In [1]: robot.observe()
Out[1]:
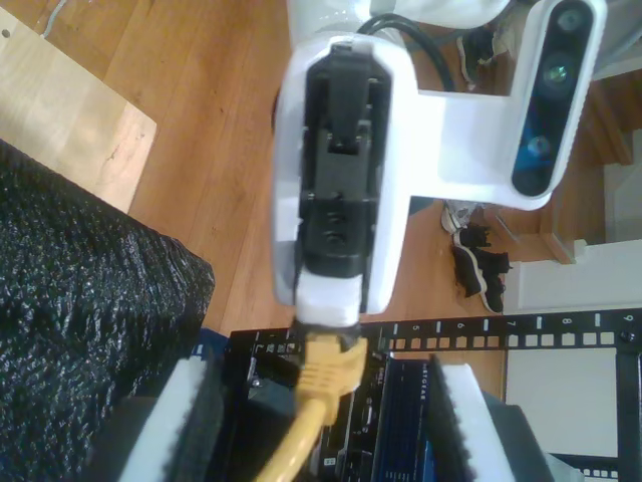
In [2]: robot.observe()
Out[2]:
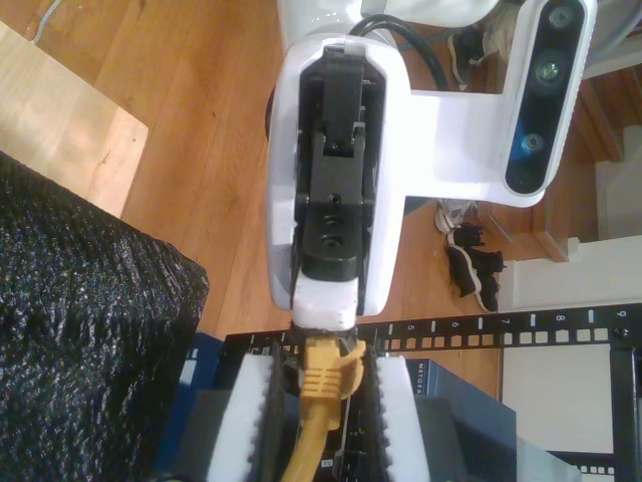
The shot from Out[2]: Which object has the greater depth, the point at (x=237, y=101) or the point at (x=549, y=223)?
The point at (x=549, y=223)
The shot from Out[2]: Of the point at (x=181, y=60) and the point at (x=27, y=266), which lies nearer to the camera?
The point at (x=27, y=266)
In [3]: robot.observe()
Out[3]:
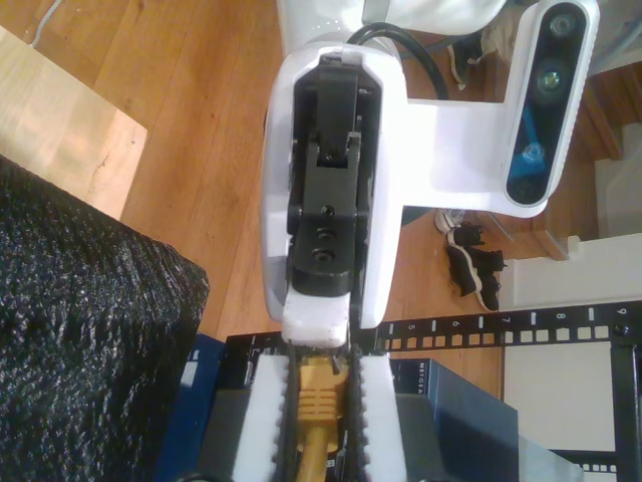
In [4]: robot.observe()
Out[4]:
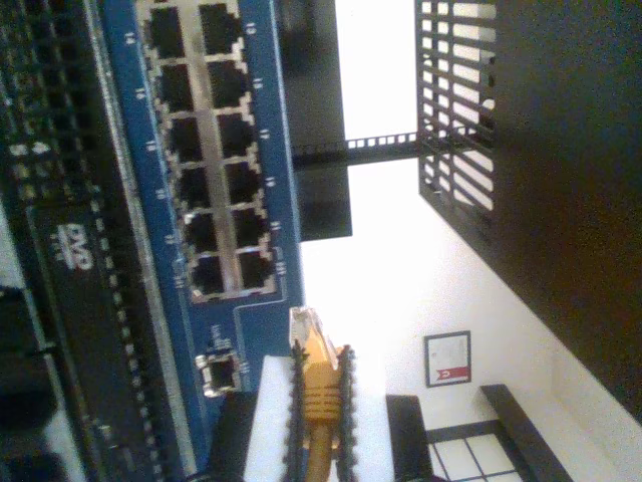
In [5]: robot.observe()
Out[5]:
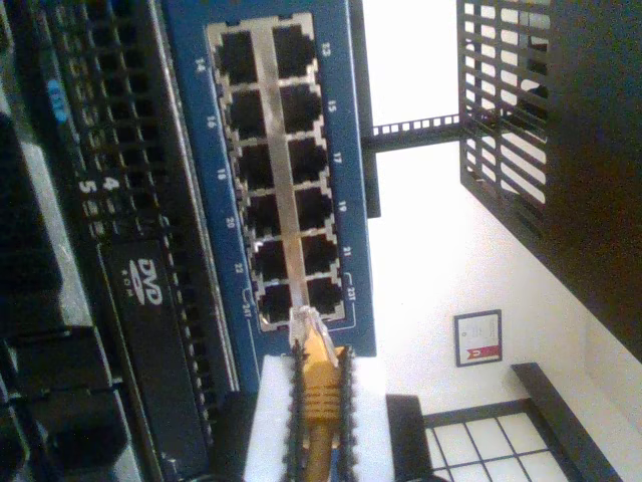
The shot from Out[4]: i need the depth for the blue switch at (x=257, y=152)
0.18 m
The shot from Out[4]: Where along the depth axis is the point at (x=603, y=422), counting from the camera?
3.10 m
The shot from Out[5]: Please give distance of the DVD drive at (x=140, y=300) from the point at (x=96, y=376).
0.03 m
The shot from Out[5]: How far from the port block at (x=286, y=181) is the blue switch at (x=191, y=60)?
0.04 m
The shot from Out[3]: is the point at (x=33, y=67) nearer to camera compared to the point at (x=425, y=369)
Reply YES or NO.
NO
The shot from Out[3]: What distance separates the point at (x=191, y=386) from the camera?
0.68 m
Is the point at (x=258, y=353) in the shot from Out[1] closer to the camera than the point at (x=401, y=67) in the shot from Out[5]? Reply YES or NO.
YES
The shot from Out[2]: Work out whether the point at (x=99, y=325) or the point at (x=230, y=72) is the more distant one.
The point at (x=230, y=72)
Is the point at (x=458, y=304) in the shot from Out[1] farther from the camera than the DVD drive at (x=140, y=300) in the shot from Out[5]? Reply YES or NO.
YES
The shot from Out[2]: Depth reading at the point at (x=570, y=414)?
3.34 m
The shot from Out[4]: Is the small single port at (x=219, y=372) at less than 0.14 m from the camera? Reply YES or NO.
NO
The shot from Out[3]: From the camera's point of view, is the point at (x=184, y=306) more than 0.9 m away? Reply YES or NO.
NO
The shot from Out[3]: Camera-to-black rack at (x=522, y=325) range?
0.52 m
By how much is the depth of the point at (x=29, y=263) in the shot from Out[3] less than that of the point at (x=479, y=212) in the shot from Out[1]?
3.45 m
